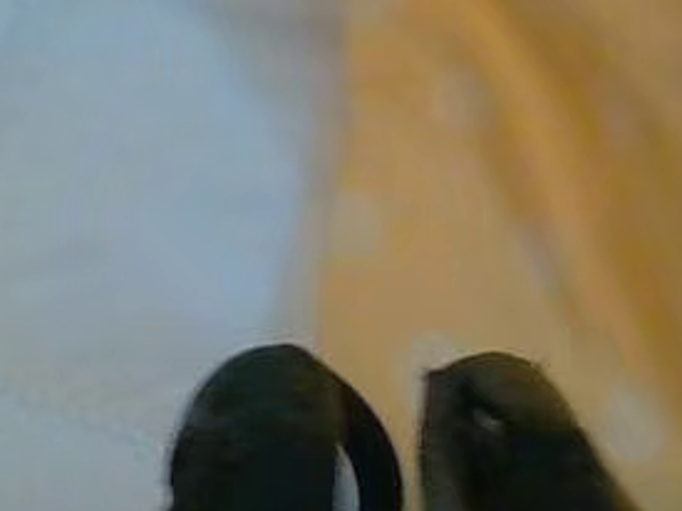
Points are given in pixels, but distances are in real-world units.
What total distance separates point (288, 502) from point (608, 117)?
0.090 m

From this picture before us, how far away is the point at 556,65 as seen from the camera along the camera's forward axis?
0.152m

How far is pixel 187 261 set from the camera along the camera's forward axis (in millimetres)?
167

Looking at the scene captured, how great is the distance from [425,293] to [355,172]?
0.028m

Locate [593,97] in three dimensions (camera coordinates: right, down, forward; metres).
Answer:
(0.036, -0.022, 0.146)

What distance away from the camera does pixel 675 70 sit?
0.442 ft

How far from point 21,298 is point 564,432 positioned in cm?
10.9

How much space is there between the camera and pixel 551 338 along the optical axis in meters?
0.141

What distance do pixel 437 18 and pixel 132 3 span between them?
2.45 inches

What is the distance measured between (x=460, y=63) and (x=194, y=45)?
53 millimetres

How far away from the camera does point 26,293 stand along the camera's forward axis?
166 millimetres

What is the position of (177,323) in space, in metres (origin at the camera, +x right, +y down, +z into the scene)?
(-0.026, 0.011, 0.162)

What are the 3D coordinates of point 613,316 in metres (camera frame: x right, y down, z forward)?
(0.037, 0.008, 0.139)

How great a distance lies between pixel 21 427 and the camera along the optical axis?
0.154 m

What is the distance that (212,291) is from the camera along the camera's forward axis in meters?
0.164

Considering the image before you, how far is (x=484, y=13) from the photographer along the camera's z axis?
0.165 meters

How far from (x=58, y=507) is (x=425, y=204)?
73 mm

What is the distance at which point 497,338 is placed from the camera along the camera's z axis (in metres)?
0.142
